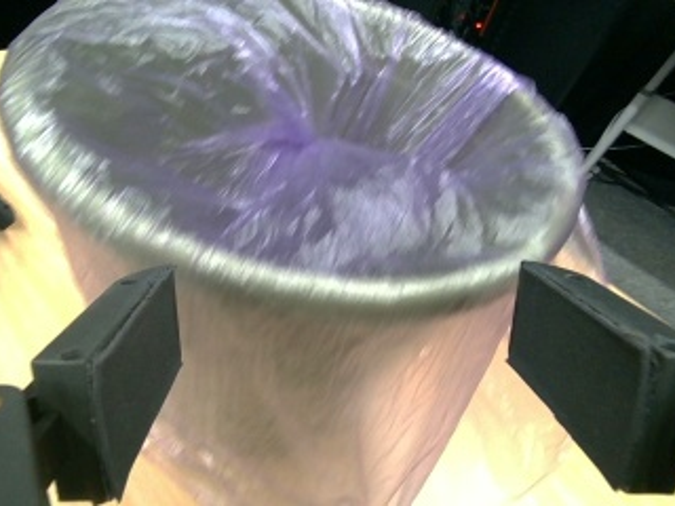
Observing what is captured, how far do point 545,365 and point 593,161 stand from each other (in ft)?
6.57

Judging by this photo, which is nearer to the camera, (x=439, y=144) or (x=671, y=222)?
(x=439, y=144)

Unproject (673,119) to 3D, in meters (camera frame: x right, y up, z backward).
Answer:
(1.146, 0.458, -1.643)

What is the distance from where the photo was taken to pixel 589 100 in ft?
5.75

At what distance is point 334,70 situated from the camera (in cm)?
24.5

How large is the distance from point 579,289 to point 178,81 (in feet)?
0.59

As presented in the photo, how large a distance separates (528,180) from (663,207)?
2.09 metres

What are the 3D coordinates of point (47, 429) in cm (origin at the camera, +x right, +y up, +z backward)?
(-3.8, -2.3, -5.8)

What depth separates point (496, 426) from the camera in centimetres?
32.8

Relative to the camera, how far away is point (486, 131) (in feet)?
0.75

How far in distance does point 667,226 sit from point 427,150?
6.513 feet

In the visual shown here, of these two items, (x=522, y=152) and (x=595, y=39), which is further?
(x=595, y=39)

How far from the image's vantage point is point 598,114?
5.933ft

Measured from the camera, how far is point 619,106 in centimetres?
174.2

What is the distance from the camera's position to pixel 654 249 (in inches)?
67.07

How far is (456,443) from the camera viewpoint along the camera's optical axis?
31.1 centimetres

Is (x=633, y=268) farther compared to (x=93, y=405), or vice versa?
(x=633, y=268)

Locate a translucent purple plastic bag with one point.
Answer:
(302, 159)
